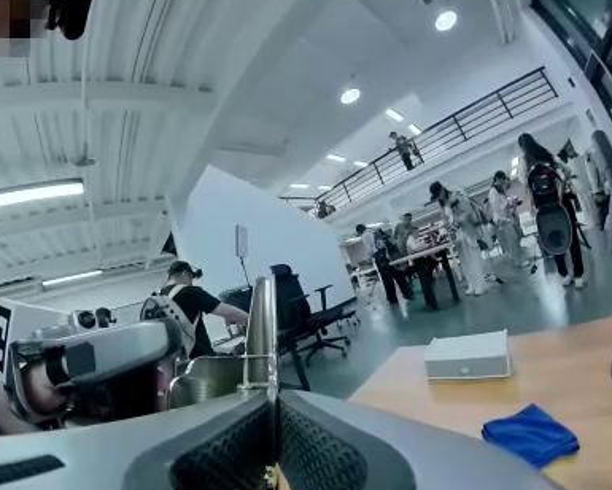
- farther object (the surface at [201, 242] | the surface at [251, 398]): the surface at [201, 242]
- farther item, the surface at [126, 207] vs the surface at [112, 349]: the surface at [126, 207]
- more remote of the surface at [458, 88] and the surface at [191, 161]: the surface at [458, 88]
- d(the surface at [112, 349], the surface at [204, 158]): 2.62 m
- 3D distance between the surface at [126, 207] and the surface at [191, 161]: 1.39 m
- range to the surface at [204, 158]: 2.35 m
